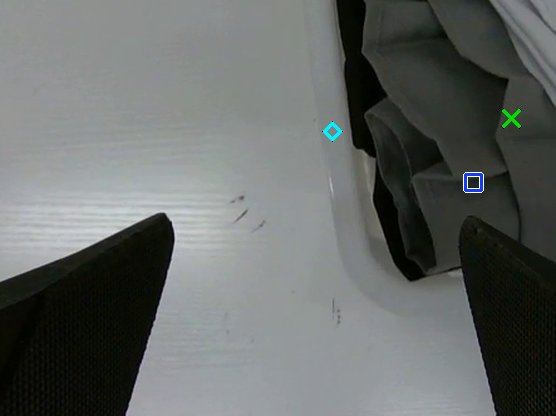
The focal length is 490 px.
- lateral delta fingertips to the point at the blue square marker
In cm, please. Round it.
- 6 cm right
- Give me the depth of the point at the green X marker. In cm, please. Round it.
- Approx. 21 cm
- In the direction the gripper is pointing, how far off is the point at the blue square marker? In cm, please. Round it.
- Approx. 4 cm
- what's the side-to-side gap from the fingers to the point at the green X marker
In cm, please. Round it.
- 8 cm right
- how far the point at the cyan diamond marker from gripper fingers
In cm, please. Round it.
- Approx. 9 cm
